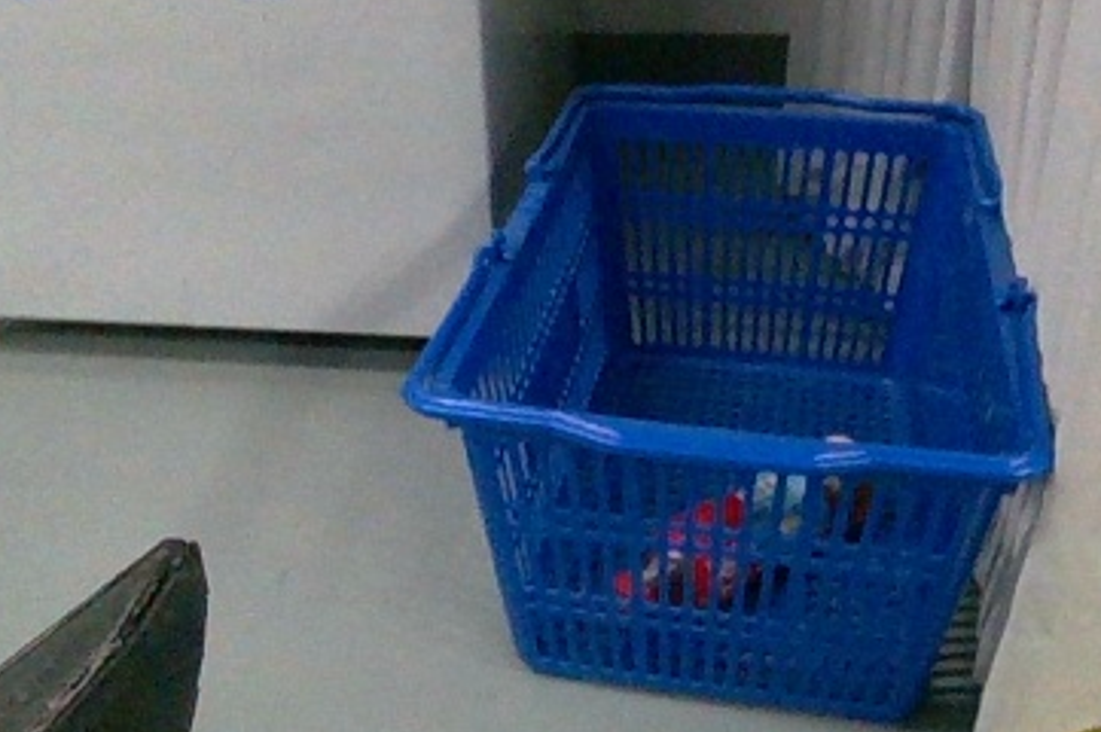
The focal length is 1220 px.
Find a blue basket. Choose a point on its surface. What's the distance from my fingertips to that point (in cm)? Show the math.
Where the fingertips would meet: pixel (688, 589), depth ≈ 10.0 cm
Blue basket: pixel (730, 370), depth ≈ 97.0 cm
Ahead = object depth − fingertip depth = 97.0 − 10.0 = 87.0 cm
Right of the fingertips ≈ 10.2 cm
Down from the fingertips ≈ 2.0 cm
Straight-line distance = √(ahead² + right² + down²) = √(87.0² + 10.2² + 2.0²) = 87.6 cm
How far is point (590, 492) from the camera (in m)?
0.662
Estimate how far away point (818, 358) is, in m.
0.972
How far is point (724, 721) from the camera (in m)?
0.728
